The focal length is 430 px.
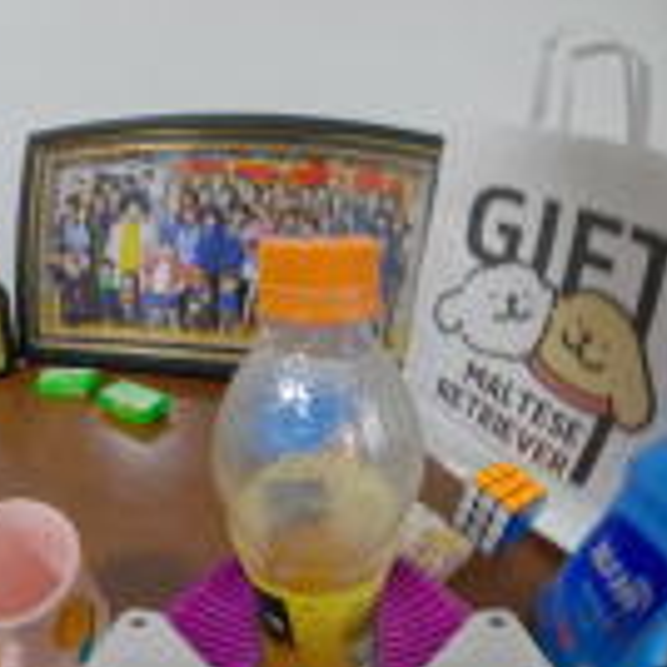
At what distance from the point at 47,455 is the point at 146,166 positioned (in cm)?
46.5

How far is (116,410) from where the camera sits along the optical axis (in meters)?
0.543

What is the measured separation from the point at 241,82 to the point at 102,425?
589 millimetres

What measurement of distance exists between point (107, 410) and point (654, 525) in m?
0.642

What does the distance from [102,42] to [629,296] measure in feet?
3.019

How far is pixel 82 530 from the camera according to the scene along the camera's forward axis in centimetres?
34.6

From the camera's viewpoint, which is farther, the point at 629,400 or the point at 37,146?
the point at 37,146

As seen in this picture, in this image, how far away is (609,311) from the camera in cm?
35.1

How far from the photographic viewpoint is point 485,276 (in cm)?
47.3

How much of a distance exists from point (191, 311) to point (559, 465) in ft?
1.859

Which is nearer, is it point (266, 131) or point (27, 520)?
point (27, 520)

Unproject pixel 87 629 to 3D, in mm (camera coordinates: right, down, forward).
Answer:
(-156, 182, 192)

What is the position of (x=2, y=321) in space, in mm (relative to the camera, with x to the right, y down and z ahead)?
(-552, -38, 572)

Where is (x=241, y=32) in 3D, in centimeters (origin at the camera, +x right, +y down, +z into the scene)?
(-15.3, -53.4, 60.9)

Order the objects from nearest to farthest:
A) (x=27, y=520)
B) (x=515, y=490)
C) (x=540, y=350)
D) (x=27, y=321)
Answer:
(x=27, y=520), (x=515, y=490), (x=540, y=350), (x=27, y=321)

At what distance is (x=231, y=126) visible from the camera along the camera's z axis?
0.605m

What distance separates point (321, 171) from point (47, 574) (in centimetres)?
63.2

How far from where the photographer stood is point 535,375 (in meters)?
0.426

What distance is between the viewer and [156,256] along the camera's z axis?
65.2 centimetres

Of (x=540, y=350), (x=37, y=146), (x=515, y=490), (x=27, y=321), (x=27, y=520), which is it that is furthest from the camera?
(x=27, y=321)

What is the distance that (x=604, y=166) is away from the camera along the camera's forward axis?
0.334 meters

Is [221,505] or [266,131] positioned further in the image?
[266,131]

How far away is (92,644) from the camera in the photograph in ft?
0.634
